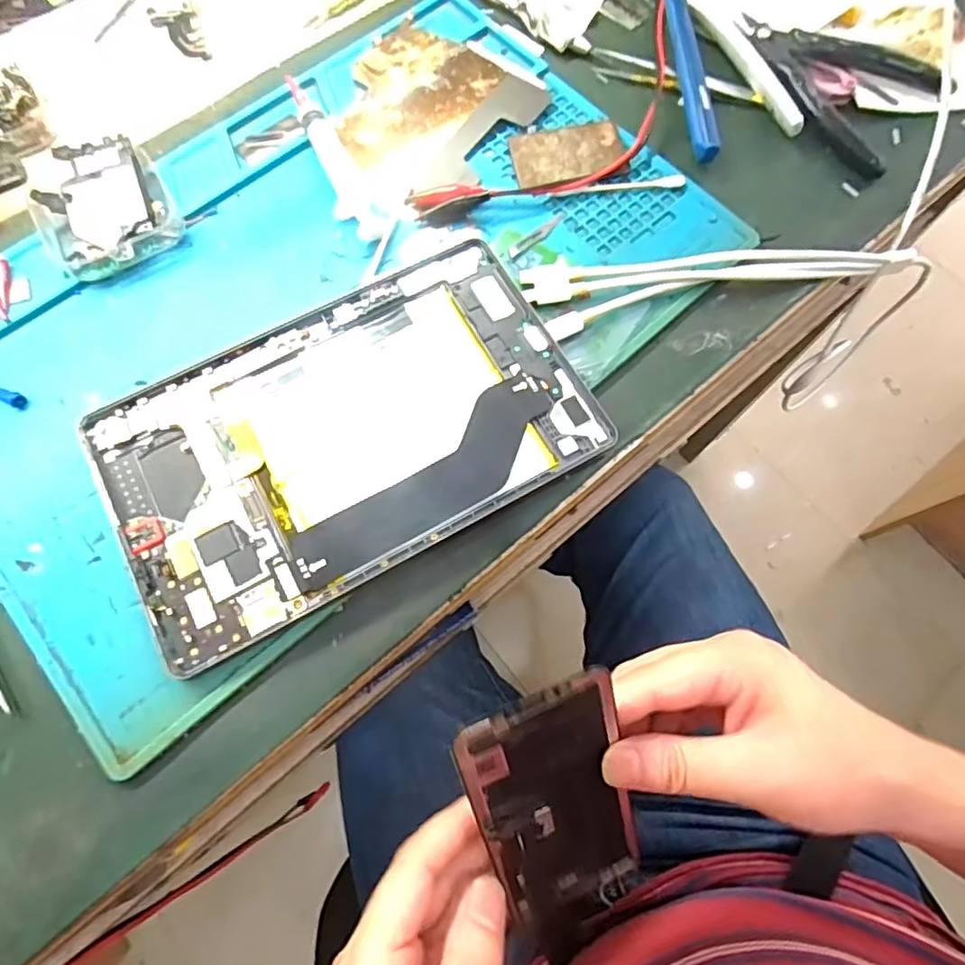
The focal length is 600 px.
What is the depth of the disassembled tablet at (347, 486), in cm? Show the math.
Opposite edges: (125, 559), (556, 344)
Physical size ≈ 21.6 cm
Apparent size = √((556 - 125)² + (559 - 344)²) = 482 px
Depth = focal length · physical size / apparent size = 600 · 21.6 / 482 = 26.9 cm
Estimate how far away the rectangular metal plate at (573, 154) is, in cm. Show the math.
Opposite edges: (512, 164), (621, 141)
Physical size ≈ 6.0 cm
Apparent size = √((621 - 512)² + (164 - 141)²) = 111 px
Depth = focal length · physical size / apparent size = 600 · 6.0 / 111 = 32.4 cm
